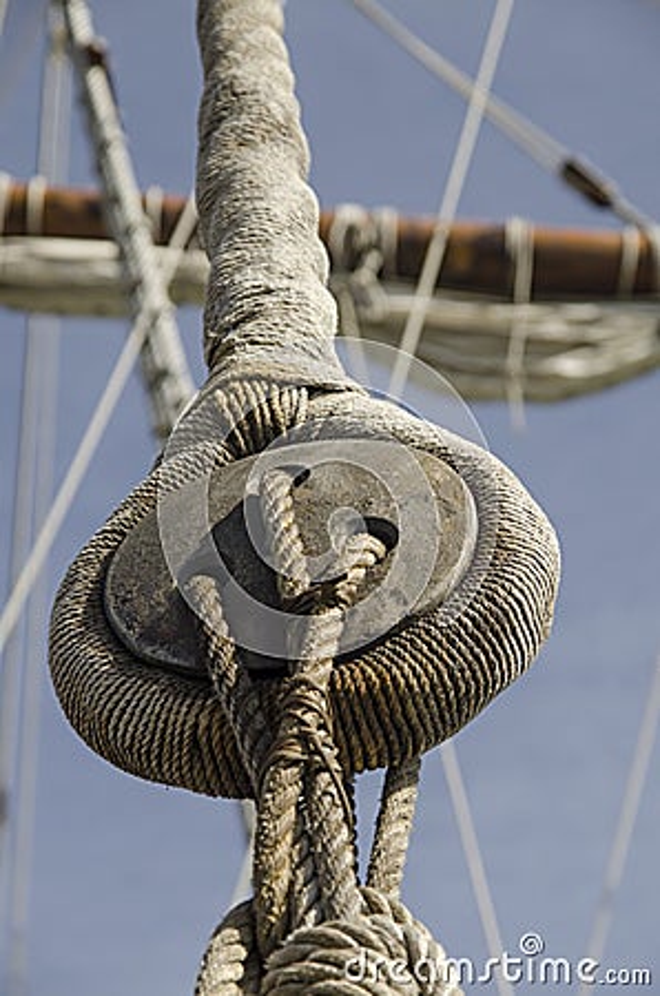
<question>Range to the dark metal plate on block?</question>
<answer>6.1 ft</answer>
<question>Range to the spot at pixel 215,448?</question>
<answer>6.4 ft</answer>
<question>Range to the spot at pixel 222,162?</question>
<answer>7.3 ft</answer>
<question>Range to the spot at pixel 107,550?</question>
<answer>6.4 ft</answer>
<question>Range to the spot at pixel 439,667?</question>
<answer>5.9 ft</answer>
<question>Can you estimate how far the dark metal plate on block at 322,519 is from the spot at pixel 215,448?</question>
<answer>0.4 ft</answer>
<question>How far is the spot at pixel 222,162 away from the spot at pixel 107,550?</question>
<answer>1.2 ft</answer>
